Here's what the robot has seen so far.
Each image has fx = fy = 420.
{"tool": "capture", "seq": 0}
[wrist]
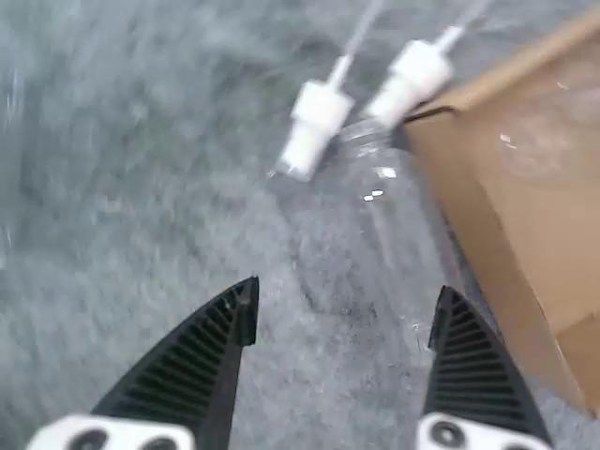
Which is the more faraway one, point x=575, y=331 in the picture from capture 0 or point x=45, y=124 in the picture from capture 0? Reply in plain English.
Looks like point x=575, y=331 in the picture from capture 0.

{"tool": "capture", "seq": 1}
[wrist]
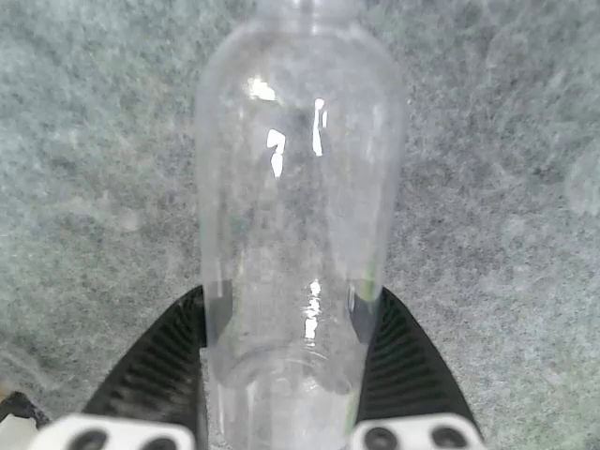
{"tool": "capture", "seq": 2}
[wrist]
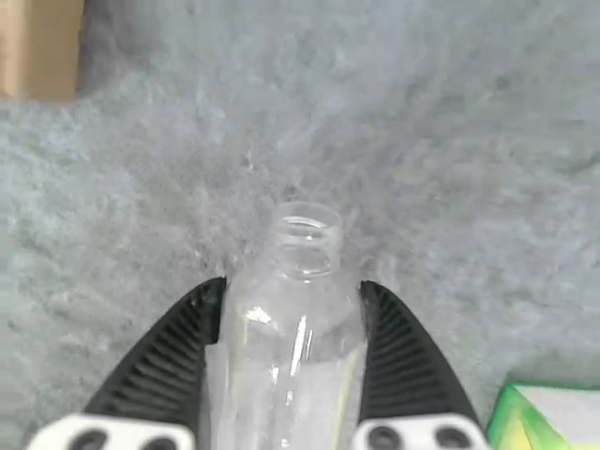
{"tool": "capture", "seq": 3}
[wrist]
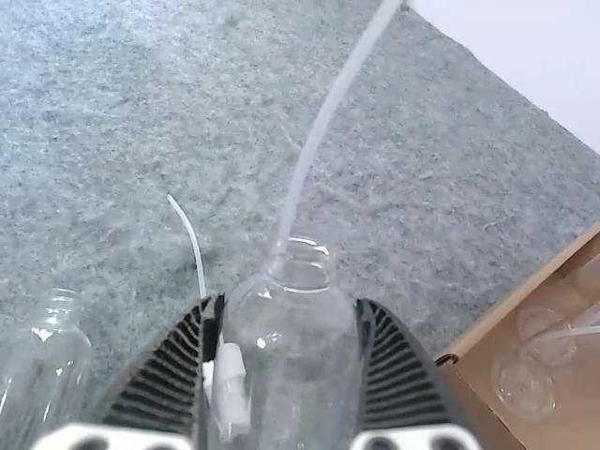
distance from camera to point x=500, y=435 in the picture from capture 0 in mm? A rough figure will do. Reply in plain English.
It's 74 mm away.

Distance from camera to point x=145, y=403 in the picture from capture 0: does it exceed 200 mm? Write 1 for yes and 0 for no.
0

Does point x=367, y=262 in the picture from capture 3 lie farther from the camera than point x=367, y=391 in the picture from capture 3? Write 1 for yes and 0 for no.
1

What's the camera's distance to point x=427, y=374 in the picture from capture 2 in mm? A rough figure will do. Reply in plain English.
That's 94 mm.

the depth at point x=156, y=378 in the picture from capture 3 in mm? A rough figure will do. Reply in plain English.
Its depth is about 89 mm.

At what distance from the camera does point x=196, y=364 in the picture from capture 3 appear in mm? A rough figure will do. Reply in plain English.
97 mm.

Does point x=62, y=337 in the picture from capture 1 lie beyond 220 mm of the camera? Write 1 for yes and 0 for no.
0

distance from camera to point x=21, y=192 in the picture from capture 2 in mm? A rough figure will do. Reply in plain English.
Its depth is about 199 mm.

